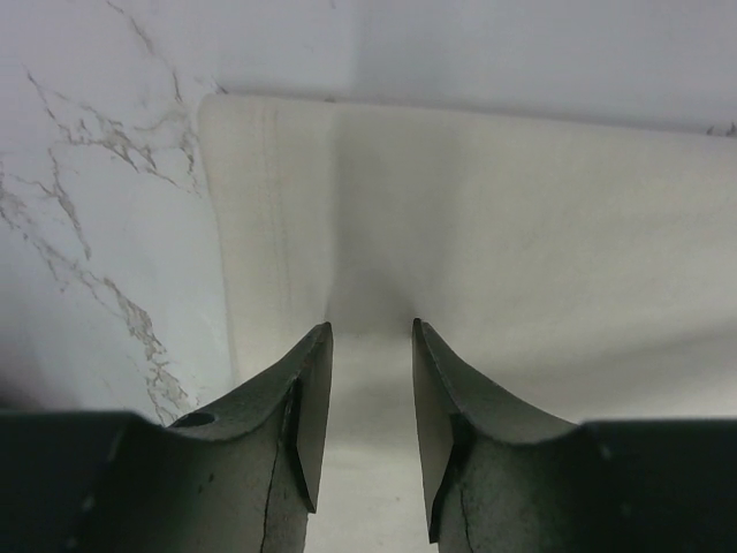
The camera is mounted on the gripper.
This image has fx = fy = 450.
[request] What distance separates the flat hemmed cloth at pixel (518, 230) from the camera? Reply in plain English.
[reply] It's about 139 mm away.
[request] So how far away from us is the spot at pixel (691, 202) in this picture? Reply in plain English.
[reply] That's 131 mm.
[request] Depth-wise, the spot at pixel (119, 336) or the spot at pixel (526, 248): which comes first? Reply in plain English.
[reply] Should be the spot at pixel (526, 248).
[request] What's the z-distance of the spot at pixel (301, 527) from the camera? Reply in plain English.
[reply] Depth: 95 mm.
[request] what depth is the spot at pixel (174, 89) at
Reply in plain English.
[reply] 132 mm, roughly.
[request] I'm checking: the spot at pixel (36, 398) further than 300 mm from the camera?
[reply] no
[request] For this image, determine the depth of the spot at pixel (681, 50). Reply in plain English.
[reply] 115 mm from the camera.
